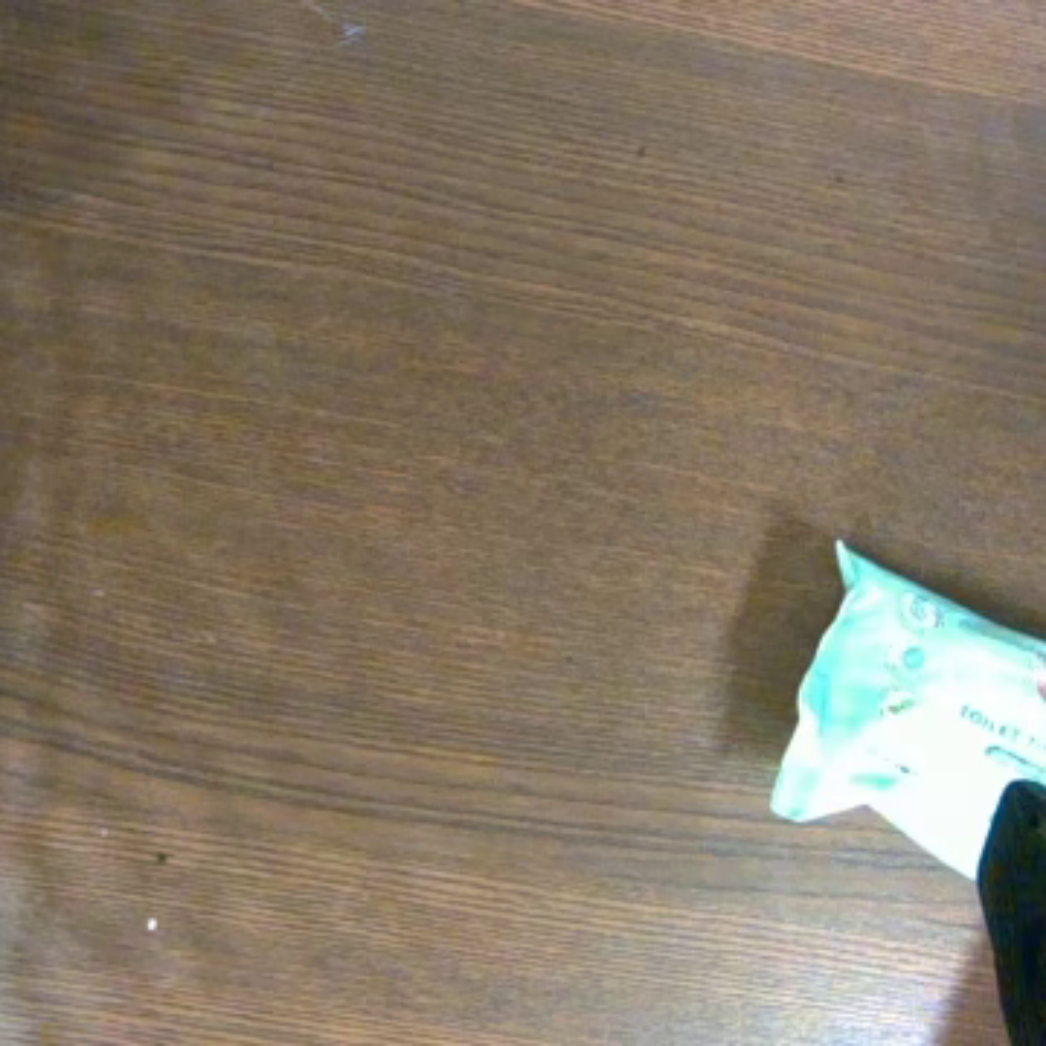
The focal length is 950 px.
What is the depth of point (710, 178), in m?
0.31
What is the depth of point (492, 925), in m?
0.28
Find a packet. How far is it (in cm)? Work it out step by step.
Pixel: (954, 707)
Opposite edges: (924, 844), (1017, 634)
Span in pixels = sqrt((1017 - 924)^2 + (844 - 634)^2) = 230 px
Physical span ≈ 6.7 cm
Distance from the camera = focal length * physical span / span in pixels = 950 * 6.7 / 230 = 27.7 cm
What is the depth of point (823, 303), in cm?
31.0
